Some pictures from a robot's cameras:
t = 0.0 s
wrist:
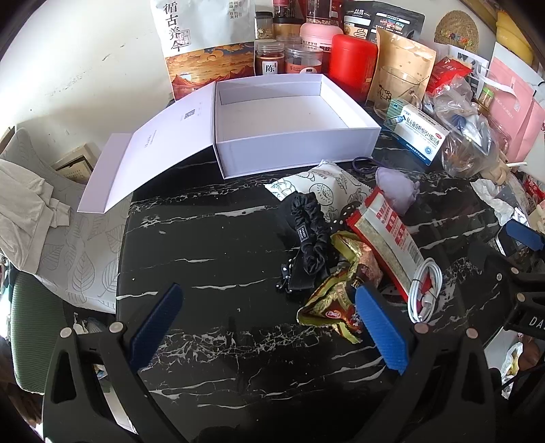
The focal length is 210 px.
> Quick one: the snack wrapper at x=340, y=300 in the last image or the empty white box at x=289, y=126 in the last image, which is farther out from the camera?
empty white box
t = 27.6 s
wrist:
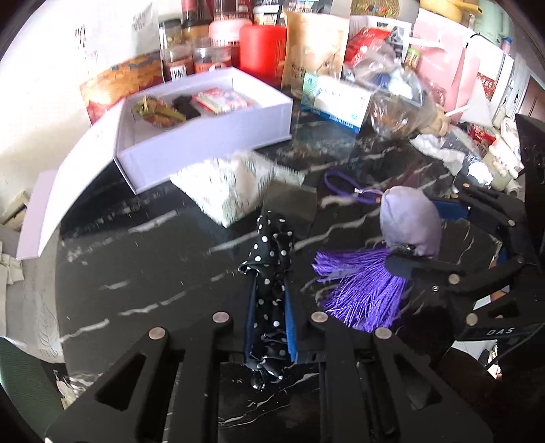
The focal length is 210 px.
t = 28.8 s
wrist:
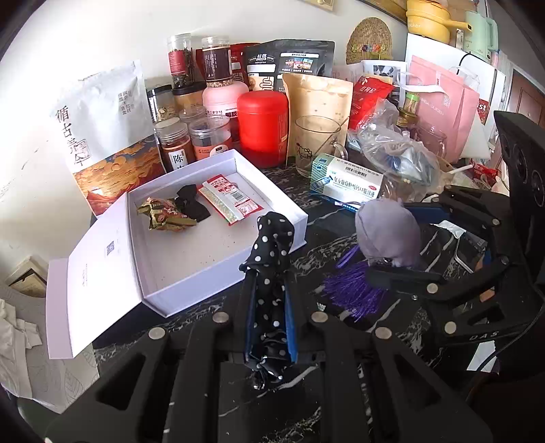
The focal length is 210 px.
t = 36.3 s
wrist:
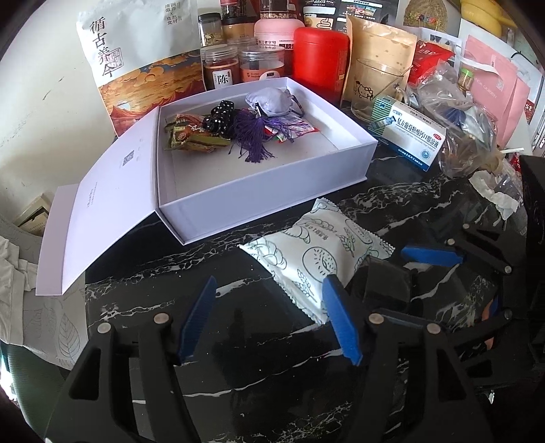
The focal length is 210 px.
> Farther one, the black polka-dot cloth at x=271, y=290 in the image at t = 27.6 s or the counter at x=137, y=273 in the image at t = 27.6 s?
counter
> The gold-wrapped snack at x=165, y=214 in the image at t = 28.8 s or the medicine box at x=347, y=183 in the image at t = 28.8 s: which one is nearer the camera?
gold-wrapped snack
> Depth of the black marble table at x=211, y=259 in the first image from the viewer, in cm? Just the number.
21.2
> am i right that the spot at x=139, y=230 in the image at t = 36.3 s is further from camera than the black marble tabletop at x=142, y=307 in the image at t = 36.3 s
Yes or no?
Yes
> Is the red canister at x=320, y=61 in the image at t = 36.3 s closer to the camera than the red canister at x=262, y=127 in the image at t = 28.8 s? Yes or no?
Yes
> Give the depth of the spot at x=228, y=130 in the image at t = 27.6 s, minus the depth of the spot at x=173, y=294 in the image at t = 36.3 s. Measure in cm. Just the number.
5.9
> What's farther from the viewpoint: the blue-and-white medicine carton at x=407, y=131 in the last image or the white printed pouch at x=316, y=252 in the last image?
blue-and-white medicine carton
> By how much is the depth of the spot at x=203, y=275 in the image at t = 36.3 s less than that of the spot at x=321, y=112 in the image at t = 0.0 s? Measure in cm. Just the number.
17.8
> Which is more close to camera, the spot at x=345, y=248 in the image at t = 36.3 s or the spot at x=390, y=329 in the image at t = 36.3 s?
spot at x=390, y=329 in the image at t = 36.3 s
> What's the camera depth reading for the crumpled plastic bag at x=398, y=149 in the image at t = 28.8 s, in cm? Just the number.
27.4
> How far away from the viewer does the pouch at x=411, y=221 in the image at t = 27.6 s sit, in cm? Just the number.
9.8
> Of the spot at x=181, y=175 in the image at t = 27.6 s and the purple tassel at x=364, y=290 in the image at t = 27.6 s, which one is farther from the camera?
spot at x=181, y=175 in the image at t = 27.6 s
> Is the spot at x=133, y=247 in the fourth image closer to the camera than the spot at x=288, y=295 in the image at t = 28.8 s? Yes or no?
No
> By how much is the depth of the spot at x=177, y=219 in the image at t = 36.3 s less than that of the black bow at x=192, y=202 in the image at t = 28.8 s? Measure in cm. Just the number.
17.9
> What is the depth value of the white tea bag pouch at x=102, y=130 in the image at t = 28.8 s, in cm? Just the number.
23.6
